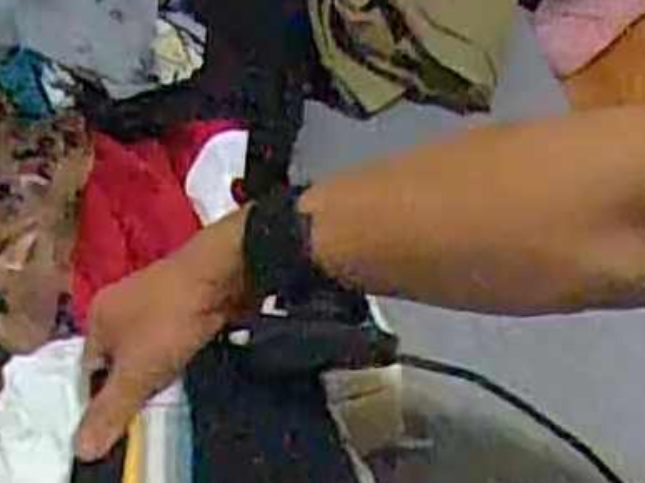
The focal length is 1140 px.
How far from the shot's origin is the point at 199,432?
0.607 metres

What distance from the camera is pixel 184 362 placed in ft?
1.955

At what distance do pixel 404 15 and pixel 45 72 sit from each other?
279mm

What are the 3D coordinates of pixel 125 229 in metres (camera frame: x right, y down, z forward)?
(-0.133, -0.010, 0.796)

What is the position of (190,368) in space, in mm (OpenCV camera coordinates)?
(-66, 64, 598)

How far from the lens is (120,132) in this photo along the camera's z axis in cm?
88.3

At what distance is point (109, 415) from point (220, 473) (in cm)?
6.8

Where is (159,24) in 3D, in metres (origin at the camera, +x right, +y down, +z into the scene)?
(-0.133, -0.179, 0.939)

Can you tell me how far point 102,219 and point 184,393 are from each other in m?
0.236

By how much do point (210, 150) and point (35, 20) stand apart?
172mm

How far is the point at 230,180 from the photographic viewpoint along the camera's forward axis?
2.673 ft

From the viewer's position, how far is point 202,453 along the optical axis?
60.9 centimetres

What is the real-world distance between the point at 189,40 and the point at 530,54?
285 mm

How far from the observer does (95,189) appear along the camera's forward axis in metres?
0.802

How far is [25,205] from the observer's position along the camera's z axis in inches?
31.27

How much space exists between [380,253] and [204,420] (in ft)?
0.454

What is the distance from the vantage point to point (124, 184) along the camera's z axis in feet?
2.635

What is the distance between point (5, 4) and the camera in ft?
2.791
